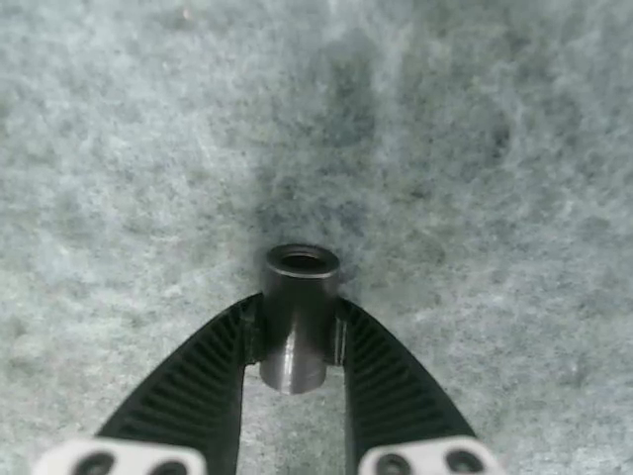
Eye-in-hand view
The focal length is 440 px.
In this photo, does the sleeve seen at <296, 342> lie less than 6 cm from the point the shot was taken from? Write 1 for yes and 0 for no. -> 0
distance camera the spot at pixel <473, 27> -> I'd say 9.5 cm.
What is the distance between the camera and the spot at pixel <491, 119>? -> Its depth is about 10.3 cm.
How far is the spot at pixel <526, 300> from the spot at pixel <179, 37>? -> Best guess: 11.0 cm.
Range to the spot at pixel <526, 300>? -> 12.4 cm or so.
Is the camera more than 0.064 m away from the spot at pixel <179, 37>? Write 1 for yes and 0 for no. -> 1
